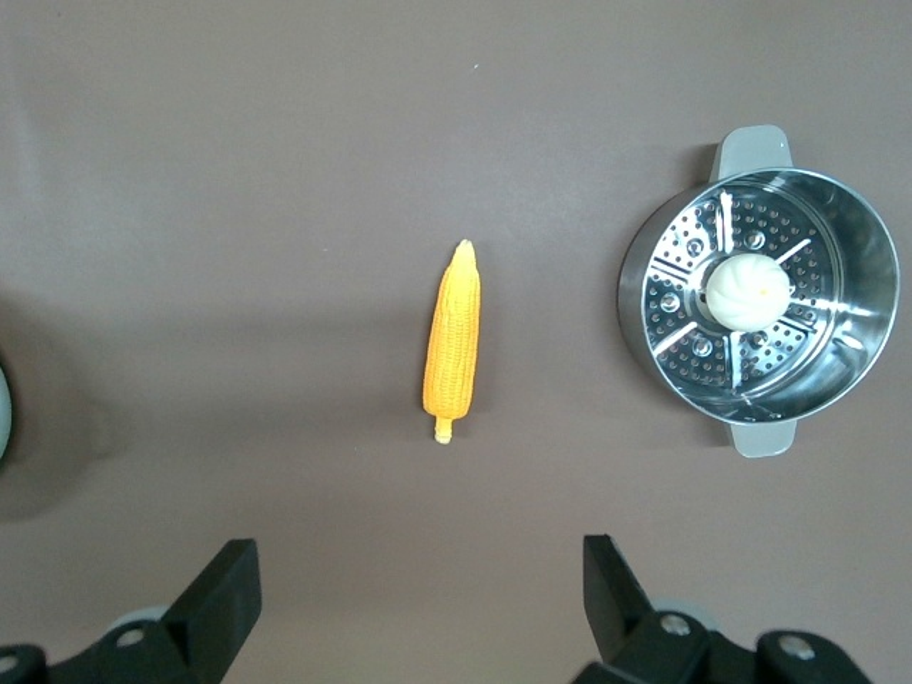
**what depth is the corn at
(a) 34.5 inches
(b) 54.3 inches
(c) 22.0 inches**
c

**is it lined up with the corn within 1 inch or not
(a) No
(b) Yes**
b

